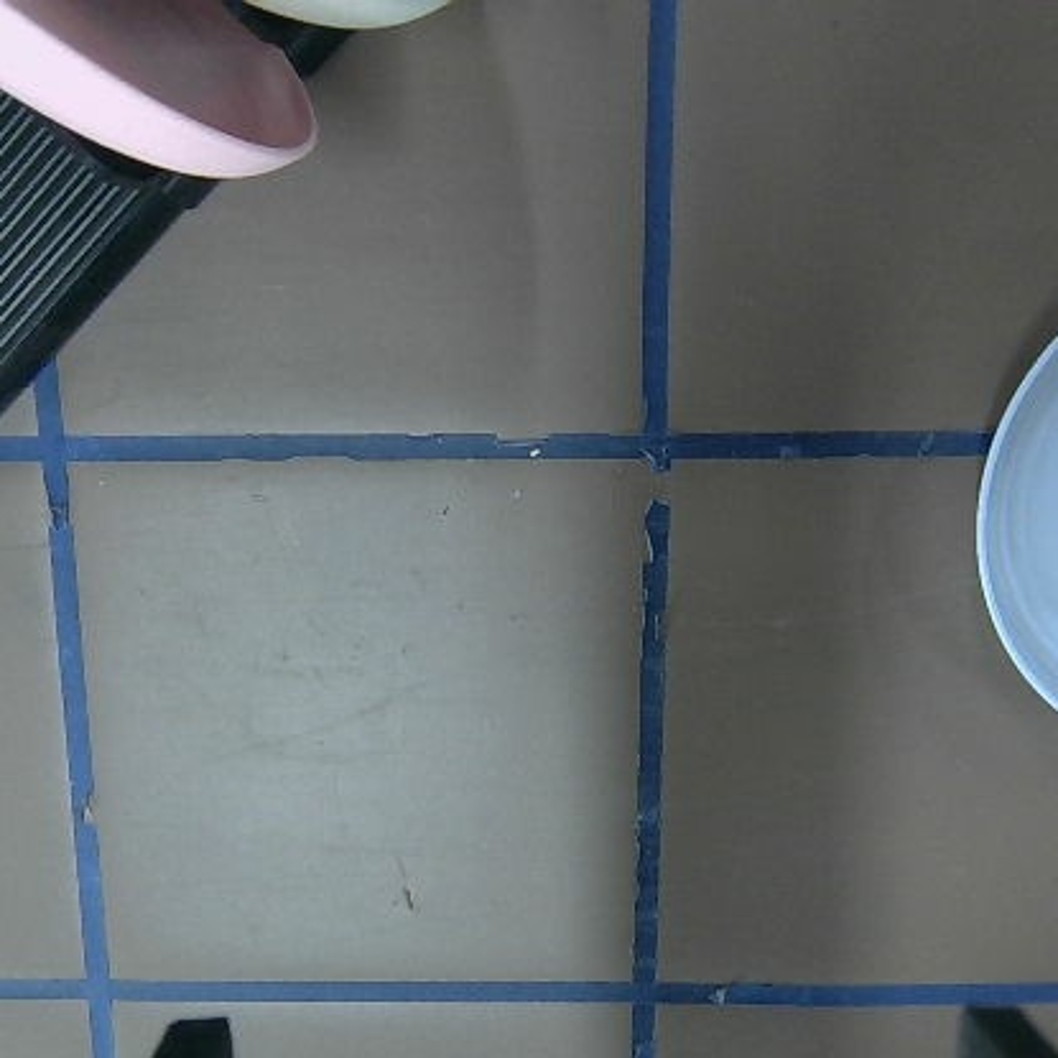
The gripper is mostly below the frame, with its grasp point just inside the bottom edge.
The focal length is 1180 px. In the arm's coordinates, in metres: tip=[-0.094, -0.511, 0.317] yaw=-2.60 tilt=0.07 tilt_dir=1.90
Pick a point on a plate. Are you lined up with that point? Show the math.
Plate: pixel (1038, 529)
Where the gripper would land: (541, 611)
Offset right in the image ≈ 0.197 m
Offset up in the image ≈ 0.032 m
Image right, in the arm's axes = (cos(yaw), sin(yaw)) = (cos(-2.60), sin(-2.60)) = (-0.857, -0.516)
Image up, in the arm's axes = (-sin(yaw), cos(yaw)) = (0.516, -0.857)
Move = offset right × image right + offset up × image up = 0.197 × (-0.857, -0.516) + 0.032 × (0.516, -0.857) = (-0.152, -0.129) m
New position = tip + move = (-0.094, -0.511) + (-0.152, -0.129) = (-0.246, -0.640) m
Distance to move = √((-0.152)² + (-0.129)²) = 0.199 m
Lined up (within 0.02 m)? 0.199 ≥ 0.02, so no
